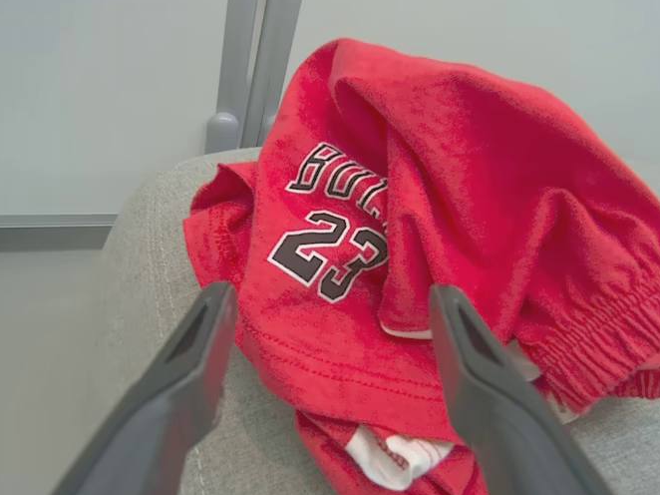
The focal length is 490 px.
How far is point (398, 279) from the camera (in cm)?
15.7
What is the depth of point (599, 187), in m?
0.14
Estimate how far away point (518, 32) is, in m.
0.64
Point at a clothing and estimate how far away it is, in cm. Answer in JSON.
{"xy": [475, 198], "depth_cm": 15.4}
